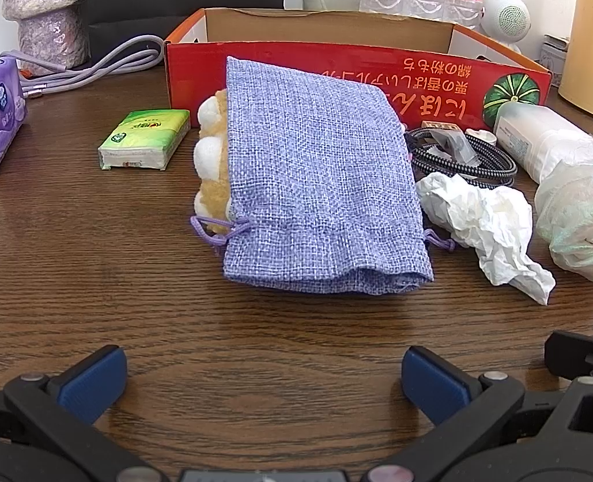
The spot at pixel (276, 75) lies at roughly 9 in from the camera.
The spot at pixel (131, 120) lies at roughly 11 in from the camera.
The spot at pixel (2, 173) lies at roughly 11 in from the camera.
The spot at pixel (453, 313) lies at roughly 7 in from the camera.
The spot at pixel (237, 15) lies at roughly 18 in from the camera.
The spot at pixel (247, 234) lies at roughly 7 in from the camera.
